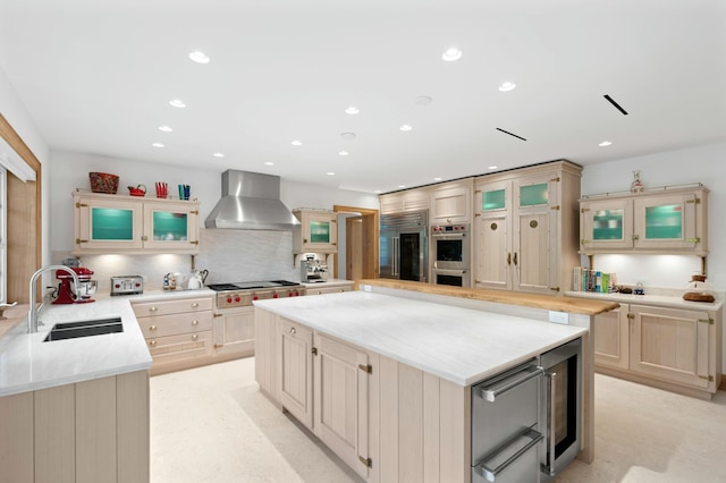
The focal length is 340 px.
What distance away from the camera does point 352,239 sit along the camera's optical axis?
7.11 m

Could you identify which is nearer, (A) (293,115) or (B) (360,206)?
(A) (293,115)

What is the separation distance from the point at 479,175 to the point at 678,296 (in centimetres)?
263

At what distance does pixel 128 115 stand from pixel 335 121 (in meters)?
1.62

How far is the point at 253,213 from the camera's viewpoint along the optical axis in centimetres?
454

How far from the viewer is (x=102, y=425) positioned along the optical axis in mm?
1534

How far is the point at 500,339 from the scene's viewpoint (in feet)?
6.09

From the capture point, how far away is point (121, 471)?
1567mm

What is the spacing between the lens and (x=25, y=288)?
109 inches

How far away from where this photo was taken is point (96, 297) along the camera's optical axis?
143 inches

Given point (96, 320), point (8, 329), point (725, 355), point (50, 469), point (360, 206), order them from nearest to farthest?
1. point (50, 469)
2. point (8, 329)
3. point (96, 320)
4. point (725, 355)
5. point (360, 206)

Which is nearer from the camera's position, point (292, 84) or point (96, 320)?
point (292, 84)

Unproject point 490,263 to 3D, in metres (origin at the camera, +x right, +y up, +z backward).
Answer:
(1.78, -0.31, -4.71)

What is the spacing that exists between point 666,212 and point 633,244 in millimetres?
428

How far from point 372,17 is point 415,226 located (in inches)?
170

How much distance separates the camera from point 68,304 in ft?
10.4

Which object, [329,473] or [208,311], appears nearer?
[329,473]

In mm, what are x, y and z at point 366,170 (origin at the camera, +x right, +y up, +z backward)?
(54, 962, -4598)

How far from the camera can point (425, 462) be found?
1.54 m

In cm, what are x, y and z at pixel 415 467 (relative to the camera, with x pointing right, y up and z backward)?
(25, -106, -158)

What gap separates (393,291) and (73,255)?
355 cm

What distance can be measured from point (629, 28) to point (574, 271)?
3.13 metres

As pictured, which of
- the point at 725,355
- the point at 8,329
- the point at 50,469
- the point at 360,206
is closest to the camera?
the point at 50,469
